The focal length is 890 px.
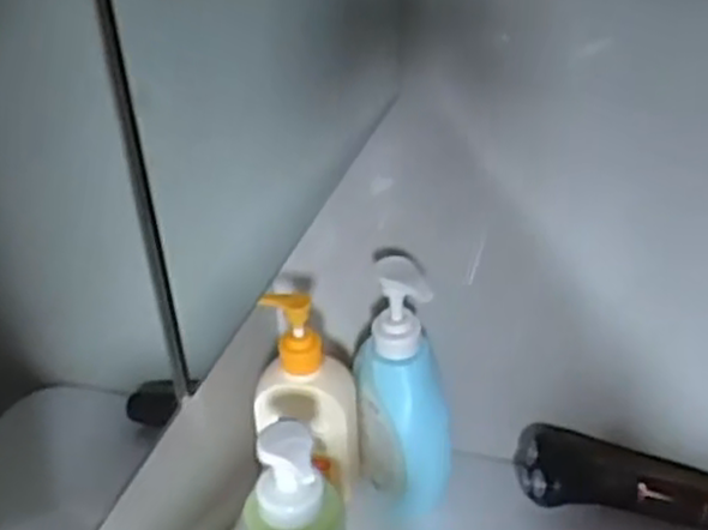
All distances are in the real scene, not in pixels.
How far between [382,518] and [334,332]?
153 millimetres

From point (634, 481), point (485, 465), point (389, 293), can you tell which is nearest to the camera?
point (389, 293)

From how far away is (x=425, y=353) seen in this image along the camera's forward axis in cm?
65.7

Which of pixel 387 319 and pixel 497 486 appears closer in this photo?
pixel 387 319

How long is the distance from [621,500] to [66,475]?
0.467 metres

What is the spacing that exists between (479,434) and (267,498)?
246mm

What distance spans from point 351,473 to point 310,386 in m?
0.091

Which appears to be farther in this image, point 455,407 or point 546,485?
point 455,407

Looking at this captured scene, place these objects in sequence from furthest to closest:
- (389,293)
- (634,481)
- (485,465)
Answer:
(485,465)
(634,481)
(389,293)

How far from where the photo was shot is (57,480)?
0.771m

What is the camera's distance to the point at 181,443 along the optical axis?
78.4cm

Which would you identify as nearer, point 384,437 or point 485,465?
point 384,437

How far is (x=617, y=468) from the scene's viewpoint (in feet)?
2.250

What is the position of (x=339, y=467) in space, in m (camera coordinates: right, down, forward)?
(-0.011, 0.155, 0.679)

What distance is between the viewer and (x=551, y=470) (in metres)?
0.675

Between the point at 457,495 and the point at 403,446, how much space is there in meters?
0.111

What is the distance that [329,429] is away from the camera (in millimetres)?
660

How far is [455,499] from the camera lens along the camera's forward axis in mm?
728

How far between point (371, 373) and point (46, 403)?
0.374 metres

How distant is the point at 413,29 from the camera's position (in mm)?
575

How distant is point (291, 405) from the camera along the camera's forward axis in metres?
0.647

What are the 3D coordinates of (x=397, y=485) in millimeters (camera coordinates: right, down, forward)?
(33, 163, 657)

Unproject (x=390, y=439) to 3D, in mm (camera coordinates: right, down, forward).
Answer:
(27, 128, 648)
